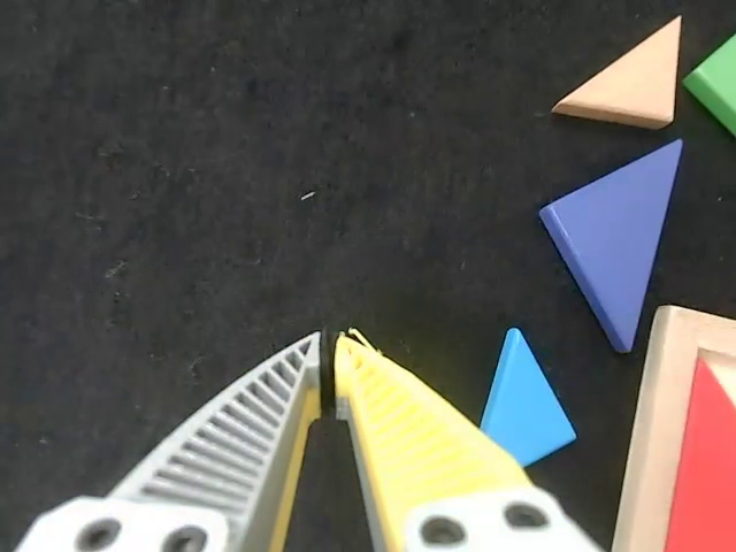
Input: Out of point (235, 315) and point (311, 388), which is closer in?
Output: Point (311, 388) is in front.
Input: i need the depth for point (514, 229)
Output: Estimated at 16 centimeters.
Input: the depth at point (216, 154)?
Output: I'd estimate 16 centimeters.
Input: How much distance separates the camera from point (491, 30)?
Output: 17 centimeters, roughly.
